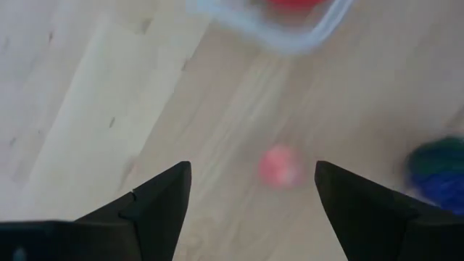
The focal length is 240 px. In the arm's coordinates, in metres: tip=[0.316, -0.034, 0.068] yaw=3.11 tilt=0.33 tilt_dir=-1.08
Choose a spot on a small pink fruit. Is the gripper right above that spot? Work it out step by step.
Small pink fruit: pixel (280, 167)
Going straight down, the gripper lands at: (263, 151)
Gap right in the image ≈ 0.012 m
Gap up in the image ≈ -0.013 m
Image right, in the arm's axes = (cos(yaw), sin(yaw)) = (cos(3.11), sin(3.11)) = (-1.000, 0.032)
Image up, in the arm's axes = (-sin(yaw), cos(yaw)) = (-0.032, -1.000)
Move = gap right · image right + gap up · image up = 0.012 · (-1.000, 0.032) + (-0.013) · (-0.032, -1.000) = (-0.012, 0.013) m
Goal = tip + move = (0.316, -0.034) + (-0.012, 0.013) = (0.304, -0.021) m
Length of the move = √((-0.012)² + 0.013²) = 0.018 m
Lined up (within 0.02 m)? 0.018 < 0.02, so yes
